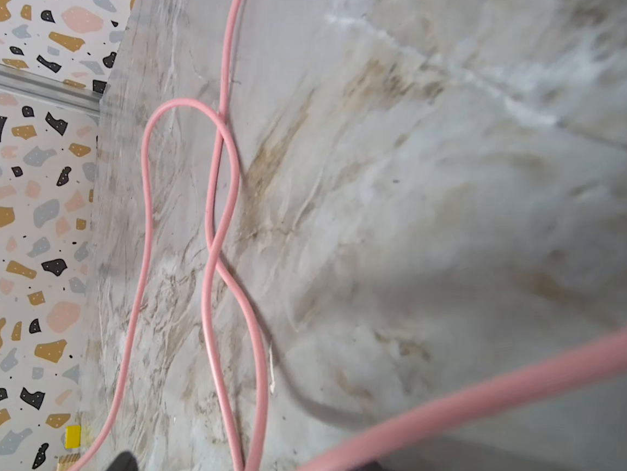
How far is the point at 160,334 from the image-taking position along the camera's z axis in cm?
23.7

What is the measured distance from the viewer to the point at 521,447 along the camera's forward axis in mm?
73

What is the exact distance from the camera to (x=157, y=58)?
0.327 meters

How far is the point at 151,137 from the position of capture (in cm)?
31.6

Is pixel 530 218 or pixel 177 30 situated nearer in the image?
pixel 530 218

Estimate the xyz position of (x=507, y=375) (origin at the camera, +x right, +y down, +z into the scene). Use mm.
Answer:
(35, 25, 76)

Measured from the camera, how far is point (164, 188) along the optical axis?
269mm

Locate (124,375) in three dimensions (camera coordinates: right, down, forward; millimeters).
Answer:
(-174, 120, 302)

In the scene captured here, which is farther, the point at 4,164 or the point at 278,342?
the point at 4,164

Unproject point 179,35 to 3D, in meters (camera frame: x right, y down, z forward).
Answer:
(-0.106, -0.145, 0.278)

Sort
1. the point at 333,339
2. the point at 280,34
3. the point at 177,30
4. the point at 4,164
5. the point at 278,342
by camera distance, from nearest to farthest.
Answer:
the point at 333,339, the point at 278,342, the point at 280,34, the point at 177,30, the point at 4,164

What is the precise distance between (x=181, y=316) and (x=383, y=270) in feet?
0.500

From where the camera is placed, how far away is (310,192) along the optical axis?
0.129m

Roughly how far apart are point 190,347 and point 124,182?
0.908 ft

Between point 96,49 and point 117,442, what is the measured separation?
0.591 meters

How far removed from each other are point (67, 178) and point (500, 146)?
31.37 inches

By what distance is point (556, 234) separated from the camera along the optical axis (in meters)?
0.074

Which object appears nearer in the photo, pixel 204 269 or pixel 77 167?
pixel 204 269

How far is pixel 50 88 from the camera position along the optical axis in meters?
0.647

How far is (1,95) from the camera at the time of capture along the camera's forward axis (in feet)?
2.006

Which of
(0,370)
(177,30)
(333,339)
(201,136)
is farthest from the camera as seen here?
(0,370)

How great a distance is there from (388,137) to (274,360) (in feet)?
0.264
